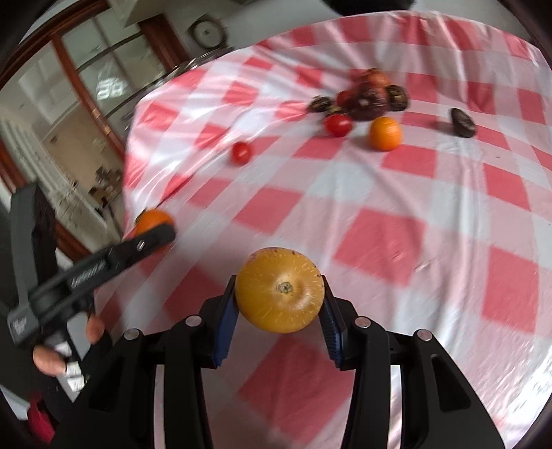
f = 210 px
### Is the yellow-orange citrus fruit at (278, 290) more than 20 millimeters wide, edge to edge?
yes

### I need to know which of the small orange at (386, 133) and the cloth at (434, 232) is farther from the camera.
the small orange

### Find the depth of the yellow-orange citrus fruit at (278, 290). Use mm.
92 millimeters

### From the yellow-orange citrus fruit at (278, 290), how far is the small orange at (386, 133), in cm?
19.2 centimeters

